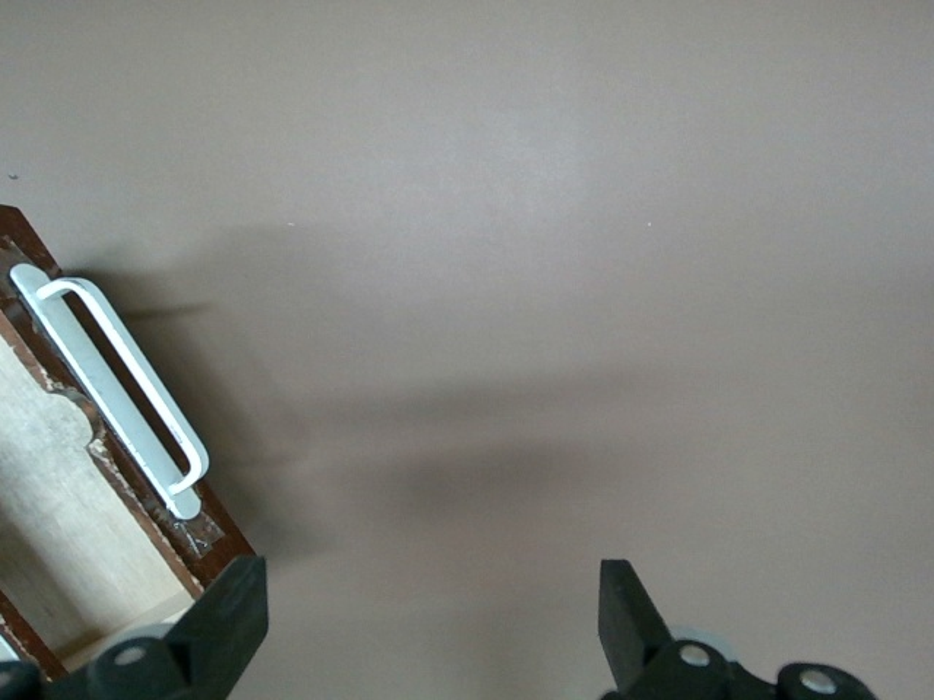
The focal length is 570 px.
> Robot, how far forward along the gripper's pointing direction is the long white bar handle near [44, 292] from your fingertips?
Options: 22.1 centimetres | 40.7 centimetres | 12.0 centimetres | 75.2 centimetres
22.1 centimetres
> what sideways move puts the gripper in line with the long white bar handle near [44, 292]?
Options: right: 26.7 centimetres | left: 26.7 centimetres
left: 26.7 centimetres
> From what the wrist cam shows, up or down to be dead-on the long white bar handle near [44, 292]?
Options: up | down
up
